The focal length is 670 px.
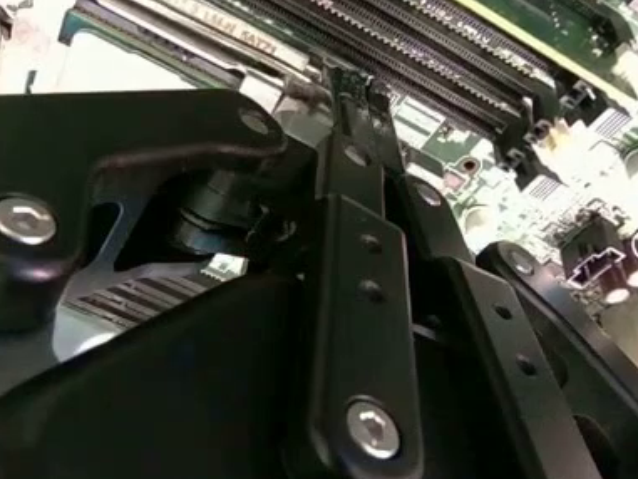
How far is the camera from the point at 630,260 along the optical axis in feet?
0.577

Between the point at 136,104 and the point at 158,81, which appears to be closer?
the point at 136,104

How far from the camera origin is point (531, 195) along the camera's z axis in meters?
0.151

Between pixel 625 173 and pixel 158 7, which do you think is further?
pixel 625 173

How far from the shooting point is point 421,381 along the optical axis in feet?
0.304

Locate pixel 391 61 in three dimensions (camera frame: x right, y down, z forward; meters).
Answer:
(0.016, -0.040, 0.149)

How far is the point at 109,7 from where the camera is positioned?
146 millimetres

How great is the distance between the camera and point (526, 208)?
17.9 cm

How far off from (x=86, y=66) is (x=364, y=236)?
90 mm

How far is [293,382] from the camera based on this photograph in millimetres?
75

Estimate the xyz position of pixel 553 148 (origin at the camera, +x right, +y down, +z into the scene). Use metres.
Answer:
(0.051, -0.020, 0.145)

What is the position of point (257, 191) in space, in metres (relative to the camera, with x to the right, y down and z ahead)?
(-0.011, -0.008, 0.118)

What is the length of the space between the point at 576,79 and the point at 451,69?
27 mm

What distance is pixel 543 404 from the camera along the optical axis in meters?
0.088

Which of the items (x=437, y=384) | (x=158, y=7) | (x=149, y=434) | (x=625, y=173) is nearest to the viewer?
(x=149, y=434)

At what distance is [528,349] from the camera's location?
0.320ft

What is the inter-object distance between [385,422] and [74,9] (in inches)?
4.68

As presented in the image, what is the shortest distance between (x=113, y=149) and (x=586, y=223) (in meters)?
0.134

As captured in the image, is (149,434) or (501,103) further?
(501,103)

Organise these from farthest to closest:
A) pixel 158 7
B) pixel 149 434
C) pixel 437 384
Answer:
pixel 158 7
pixel 437 384
pixel 149 434

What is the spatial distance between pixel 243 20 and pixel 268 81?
0.048ft

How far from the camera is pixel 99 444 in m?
0.061

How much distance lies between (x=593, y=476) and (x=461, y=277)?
0.036 metres
